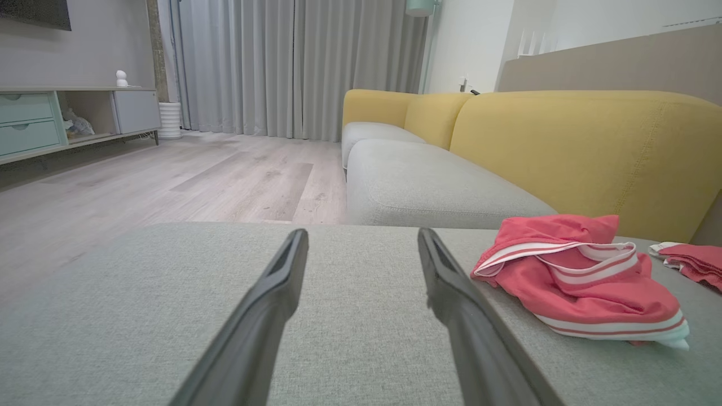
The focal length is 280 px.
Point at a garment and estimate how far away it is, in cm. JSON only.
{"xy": [575, 277], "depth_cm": 26.2}
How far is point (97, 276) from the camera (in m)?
0.28
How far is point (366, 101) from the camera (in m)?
2.87
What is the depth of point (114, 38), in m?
2.27
